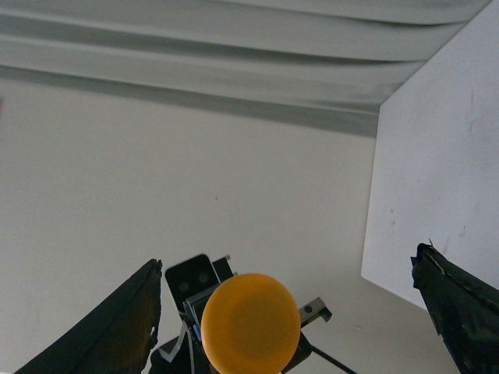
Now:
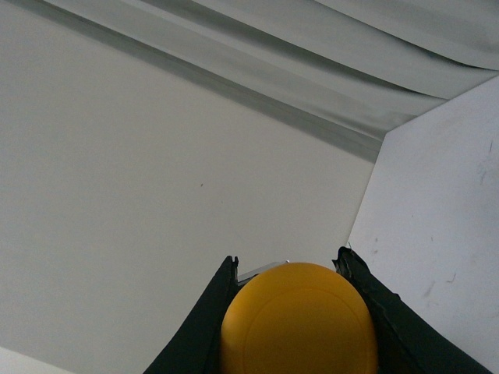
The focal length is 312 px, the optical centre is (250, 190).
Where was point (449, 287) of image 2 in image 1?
[462, 240]
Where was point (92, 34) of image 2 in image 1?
[89, 87]
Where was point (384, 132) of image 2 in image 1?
[378, 105]
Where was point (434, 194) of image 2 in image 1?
[433, 154]
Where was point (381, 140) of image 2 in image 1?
[377, 114]
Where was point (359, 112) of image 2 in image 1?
[347, 93]
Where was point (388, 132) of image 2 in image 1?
[382, 104]
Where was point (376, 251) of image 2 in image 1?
[394, 221]
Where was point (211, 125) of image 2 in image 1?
[212, 140]
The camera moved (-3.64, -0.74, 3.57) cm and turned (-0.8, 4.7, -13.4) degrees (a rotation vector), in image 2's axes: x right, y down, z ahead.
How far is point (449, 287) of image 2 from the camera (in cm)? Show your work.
Match in image 1: (462, 240)
Lens distortion: small
With the camera's turn undone = (462, 240) rotated by (0.8, -4.7, 13.4) degrees = (411, 276)
Parallax in x = 411 - 449 = -38 px
Pixels from centre = 411 - 250 = 161 px
Depth = (focal length * move right - pixels from centre * move ahead) / parallax = (312 * (-3.64) - 161 * 3.57) / (-38) = (-1135.68 - 574.77) / (-38) = -1710.45 / (-38) = 45.0 cm
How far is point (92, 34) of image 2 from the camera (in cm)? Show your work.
Match in image 1: (89, 87)
Lens distortion: small
With the camera's turn undone = (89, 87) rotated by (0.8, -4.7, 13.4) degrees = (85, 38)
Parallax in x = 85 - 92 = -7 px, too small to triangulate
Depth: about 80.5 cm
